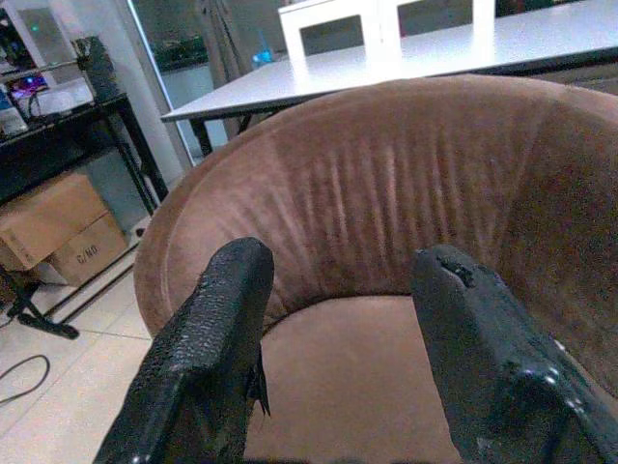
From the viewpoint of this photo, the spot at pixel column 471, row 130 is 61.0 cm away.
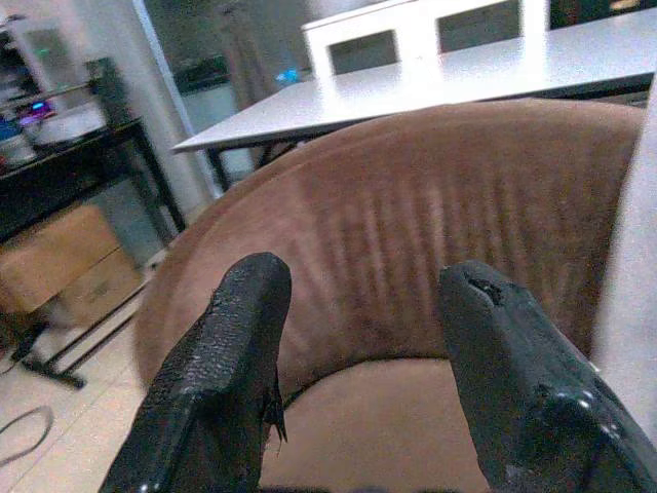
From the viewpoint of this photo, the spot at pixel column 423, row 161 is 60.5 cm away.
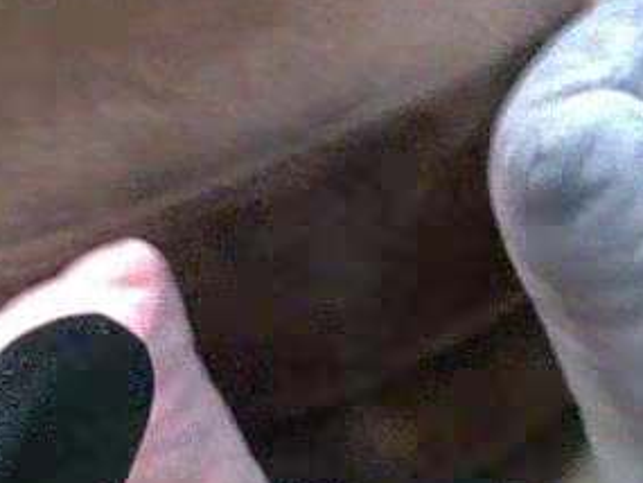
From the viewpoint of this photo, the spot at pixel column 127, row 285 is 31.7 cm away.
